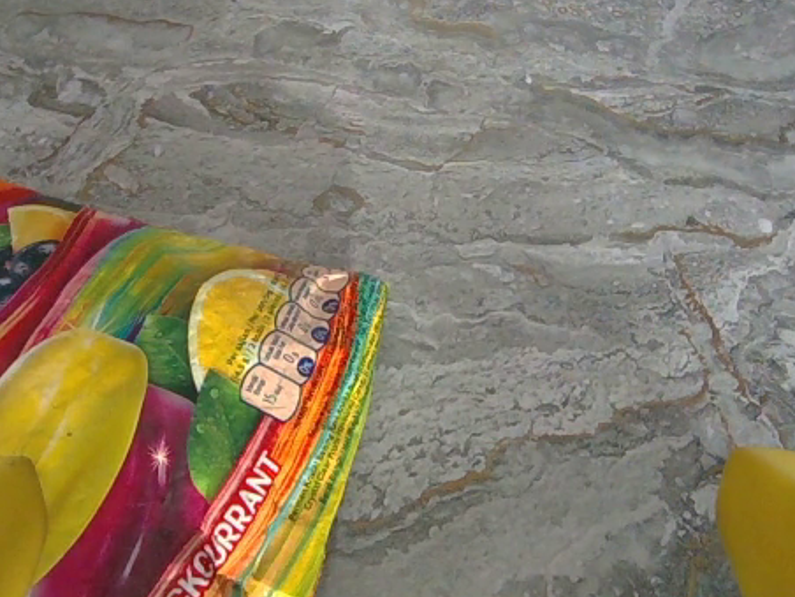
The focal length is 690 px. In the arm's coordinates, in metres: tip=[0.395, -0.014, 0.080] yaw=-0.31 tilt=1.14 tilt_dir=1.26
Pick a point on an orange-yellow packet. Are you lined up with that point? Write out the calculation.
Orange-yellow packet: at (109, 402)
Spot straight below the gripper: (383, 591)
Offset right in the image ≈ -0.051 m
Offset up in the image ≈ 0.026 m
Image right, in the arm's axes = (cos(yaw), sin(yaw)) = (cos(-0.31), sin(-0.31)) = (0.952, -0.305)
Image up, in the arm's axes = (-sin(yaw), cos(yaw)) = (0.305, 0.952)
Move = offset right · image right + offset up · image up = -0.051 · (0.952, -0.305) + 0.026 · (0.305, 0.952) = (-0.041, 0.040) m
Goal = tip + move = (0.395, -0.014) + (-0.041, 0.040) = (0.354, 0.026) m
Length of the move = √((-0.041)² + 0.040²) = 0.057 m
Lined up (within 0.02 m)? 0.057 ≥ 0.02, so no
